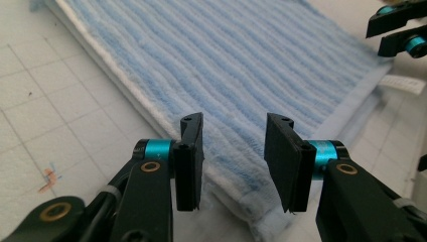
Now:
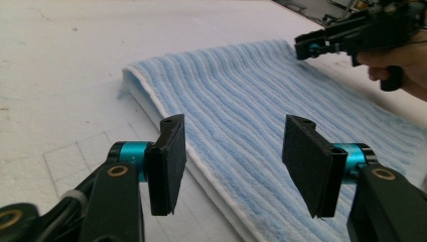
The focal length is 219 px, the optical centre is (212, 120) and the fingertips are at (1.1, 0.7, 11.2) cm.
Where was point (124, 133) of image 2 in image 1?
[37, 47]
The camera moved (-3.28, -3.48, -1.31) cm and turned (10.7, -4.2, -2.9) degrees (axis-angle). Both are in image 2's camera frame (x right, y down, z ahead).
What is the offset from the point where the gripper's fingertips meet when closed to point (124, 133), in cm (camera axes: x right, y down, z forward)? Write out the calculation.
In image 1: (37, 47)
Lens distortion: small
With the camera's turn undone = (37, 47) rotated by (-10.7, 4.2, 2.9) degrees = (71, 85)
Disparity in x = 71 - 124 = -53 px
Pixels from centre = 71 - 212 = -141 px
Depth = (focal length × move right - pixels from centre × move ahead) / disparity = (219 × (-3.28) - (-141) × (-1.31)) / (-53) = (-718.32 - 184.71) / (-53) = -903.03 / (-53) = 17.0 cm
Right of the camera = (x - centre x) × depth / focal length = (124 - 212) × 17.0 / 219 = -6.8 cm
Down from the camera = (y - centre y) × depth / focal length = (133 - 120) × 17.0 / 219 = 1.0 cm
Offset = (right, down, depth) - fingertips = (-6.8, 1.0, 17.0) - (1.1, 0.7, 11.2) = (-7.9, 0.3, 5.8) cm
Between the fingers? no
